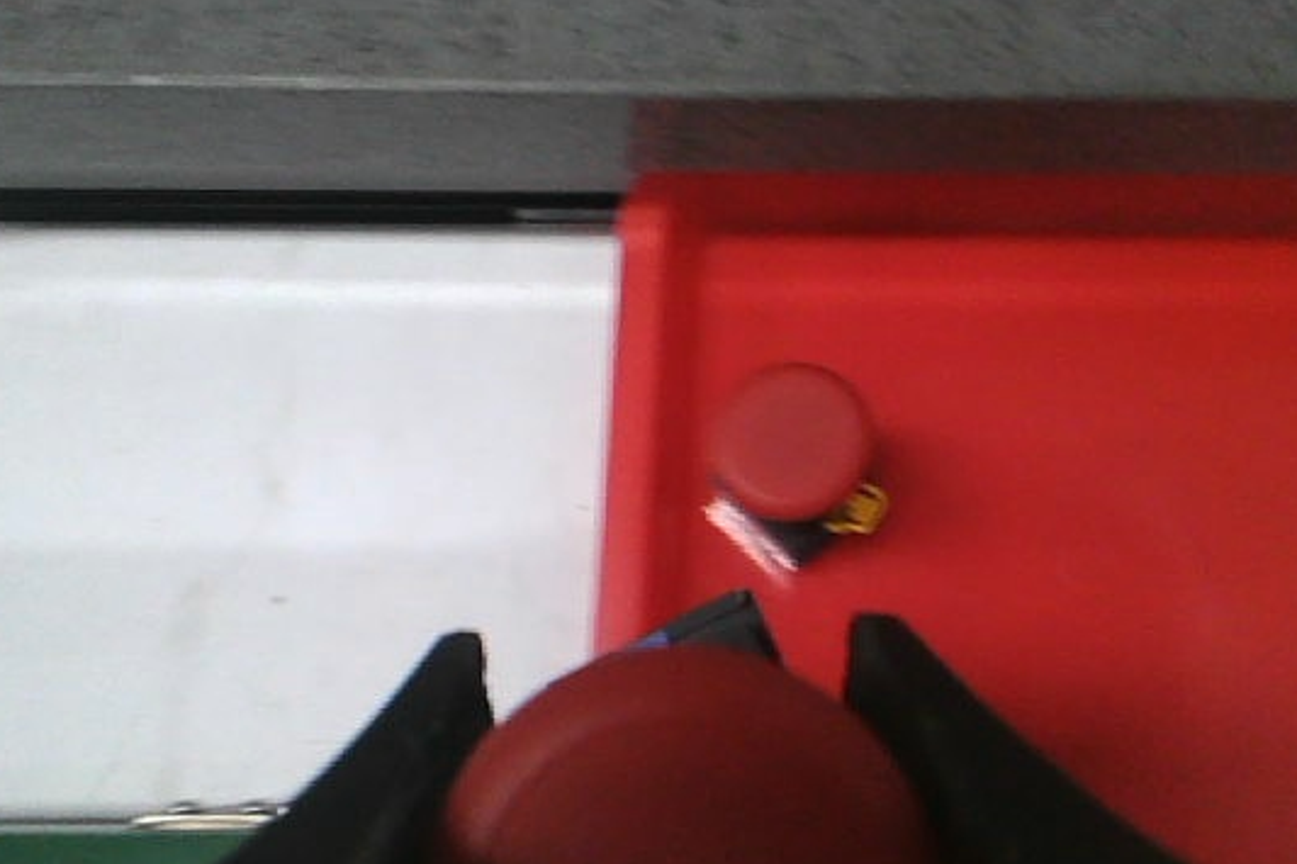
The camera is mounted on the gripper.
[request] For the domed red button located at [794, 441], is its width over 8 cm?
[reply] No
